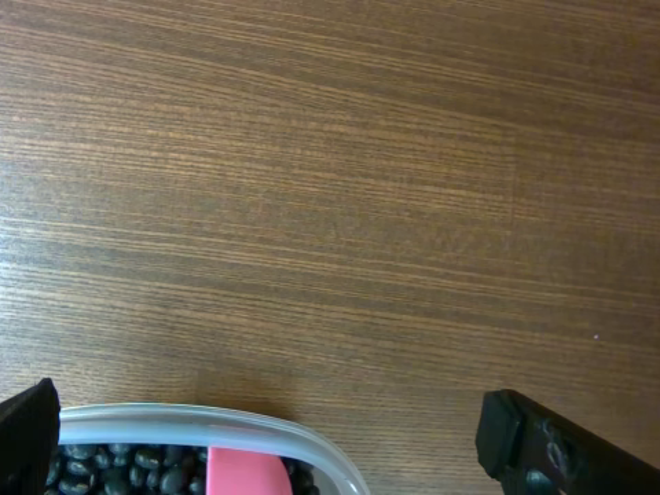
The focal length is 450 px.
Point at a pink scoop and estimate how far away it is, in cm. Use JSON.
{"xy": [245, 473], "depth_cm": 17.2}
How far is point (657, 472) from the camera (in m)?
0.06
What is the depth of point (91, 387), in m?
0.23
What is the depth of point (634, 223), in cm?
25.8
